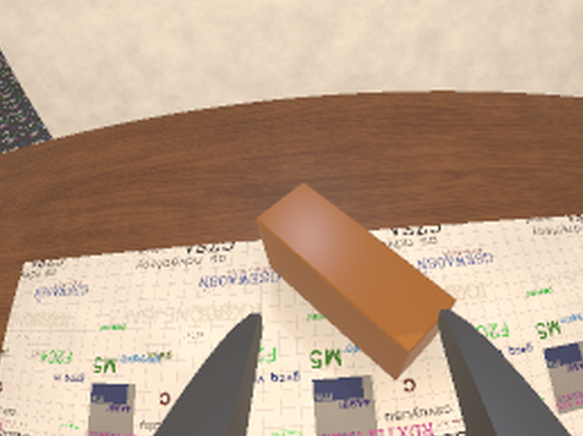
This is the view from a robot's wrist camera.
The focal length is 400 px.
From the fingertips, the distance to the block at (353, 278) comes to 5.4 centimeters.
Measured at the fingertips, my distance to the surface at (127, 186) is 31.6 centimeters.
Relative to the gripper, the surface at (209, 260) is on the left.
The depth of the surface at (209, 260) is 33.8 centimeters.
